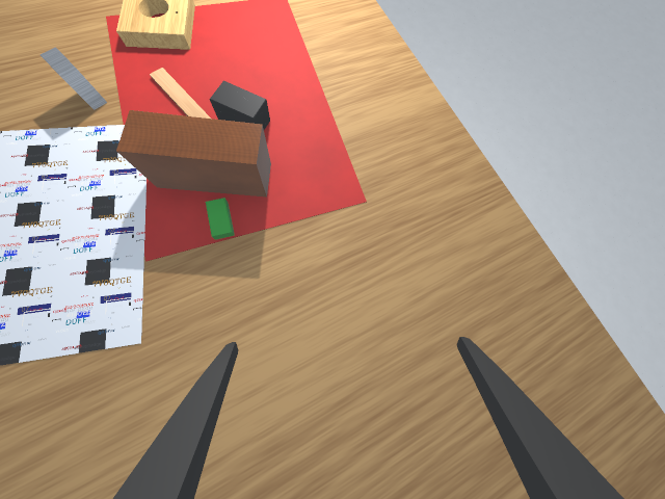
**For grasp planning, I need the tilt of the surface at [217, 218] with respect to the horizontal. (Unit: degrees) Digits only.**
0

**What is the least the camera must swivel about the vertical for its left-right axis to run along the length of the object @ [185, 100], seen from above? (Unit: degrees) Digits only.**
47

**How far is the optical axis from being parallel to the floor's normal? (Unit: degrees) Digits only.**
17

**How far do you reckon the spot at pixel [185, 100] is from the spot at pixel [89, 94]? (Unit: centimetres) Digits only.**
11.6

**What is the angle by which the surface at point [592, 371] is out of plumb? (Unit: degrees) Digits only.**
90

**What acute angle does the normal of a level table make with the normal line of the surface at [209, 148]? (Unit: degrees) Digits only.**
0

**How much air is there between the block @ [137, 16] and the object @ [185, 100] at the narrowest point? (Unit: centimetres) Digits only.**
4.4

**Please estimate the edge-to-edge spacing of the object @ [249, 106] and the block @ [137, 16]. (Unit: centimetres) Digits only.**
12.3

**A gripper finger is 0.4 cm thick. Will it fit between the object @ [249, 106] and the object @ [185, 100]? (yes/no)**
yes

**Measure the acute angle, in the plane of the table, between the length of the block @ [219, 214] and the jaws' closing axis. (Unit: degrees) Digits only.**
75

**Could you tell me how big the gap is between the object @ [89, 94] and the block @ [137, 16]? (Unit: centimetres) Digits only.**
8.5

